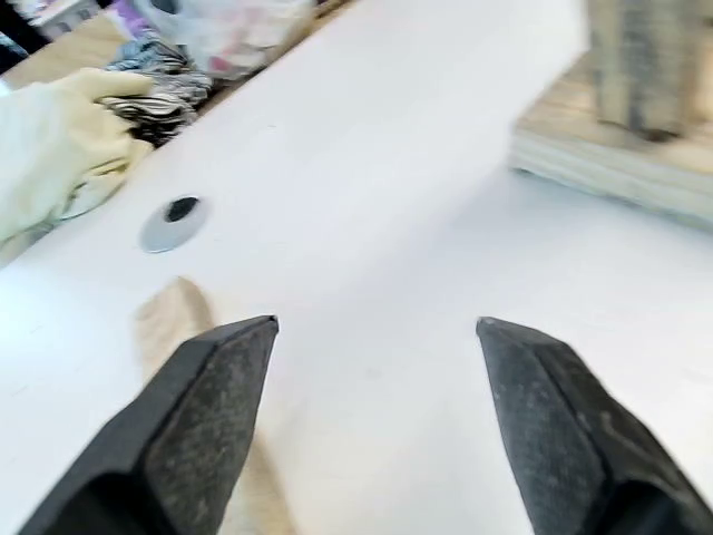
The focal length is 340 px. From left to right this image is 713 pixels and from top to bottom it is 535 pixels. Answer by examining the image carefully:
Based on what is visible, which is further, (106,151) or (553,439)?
(106,151)

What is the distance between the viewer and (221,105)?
344 millimetres

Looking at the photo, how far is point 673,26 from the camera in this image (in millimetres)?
114

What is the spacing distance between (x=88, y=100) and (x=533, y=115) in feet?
1.264

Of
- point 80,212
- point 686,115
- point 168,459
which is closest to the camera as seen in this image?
point 168,459

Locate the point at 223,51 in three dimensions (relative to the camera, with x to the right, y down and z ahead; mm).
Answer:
(-173, -292, 409)

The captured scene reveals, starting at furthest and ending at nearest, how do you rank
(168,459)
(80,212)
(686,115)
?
1. (80,212)
2. (686,115)
3. (168,459)

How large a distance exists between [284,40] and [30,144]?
0.949ft

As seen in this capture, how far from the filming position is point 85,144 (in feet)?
1.028

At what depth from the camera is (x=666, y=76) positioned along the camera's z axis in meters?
0.126

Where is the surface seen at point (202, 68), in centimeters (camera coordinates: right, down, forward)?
(-20.4, -27.9, 42.1)

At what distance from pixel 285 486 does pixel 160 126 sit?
385 millimetres

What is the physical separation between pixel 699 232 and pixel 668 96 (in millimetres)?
56

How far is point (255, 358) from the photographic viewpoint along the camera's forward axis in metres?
0.084

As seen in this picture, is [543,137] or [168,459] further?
[543,137]

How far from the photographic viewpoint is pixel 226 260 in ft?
0.711

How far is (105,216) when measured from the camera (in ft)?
0.945

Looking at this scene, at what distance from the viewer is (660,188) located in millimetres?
141

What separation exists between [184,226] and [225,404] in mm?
222

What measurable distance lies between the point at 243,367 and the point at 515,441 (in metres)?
0.064

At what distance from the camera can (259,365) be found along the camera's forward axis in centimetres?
8.7

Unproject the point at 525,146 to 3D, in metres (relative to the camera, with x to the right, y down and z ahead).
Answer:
(0.082, -0.075, 0.174)
